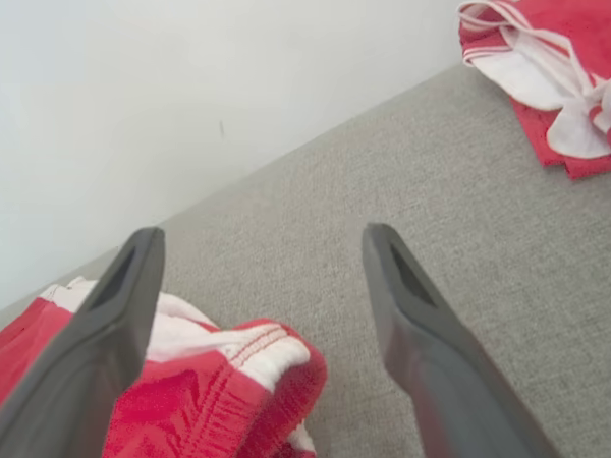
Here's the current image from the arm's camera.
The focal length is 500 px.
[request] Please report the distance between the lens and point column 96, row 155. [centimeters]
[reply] Roughly 59.8 centimeters
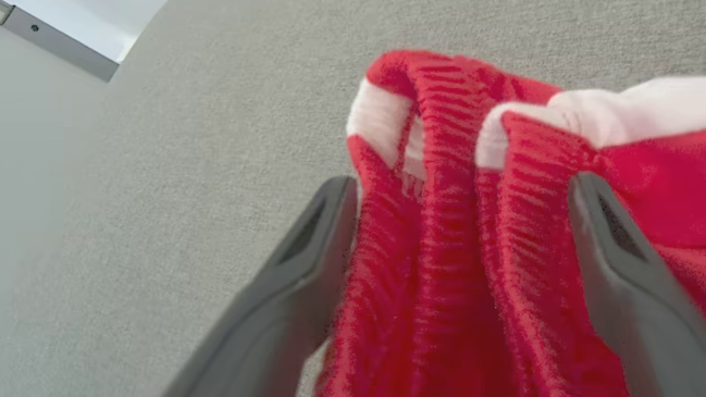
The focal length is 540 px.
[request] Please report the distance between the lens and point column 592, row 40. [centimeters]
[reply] Roughly 17.9 centimeters
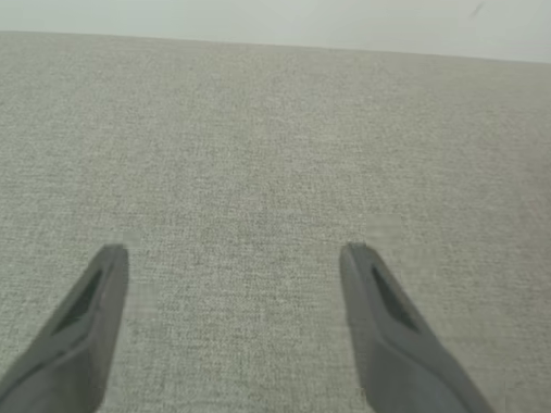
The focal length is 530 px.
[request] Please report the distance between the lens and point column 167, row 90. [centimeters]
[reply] Roughly 33.6 centimeters
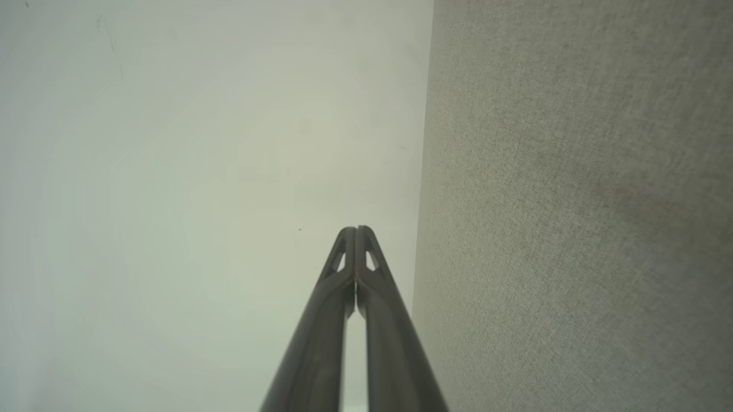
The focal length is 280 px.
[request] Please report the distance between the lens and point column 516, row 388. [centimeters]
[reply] Roughly 22.2 centimeters
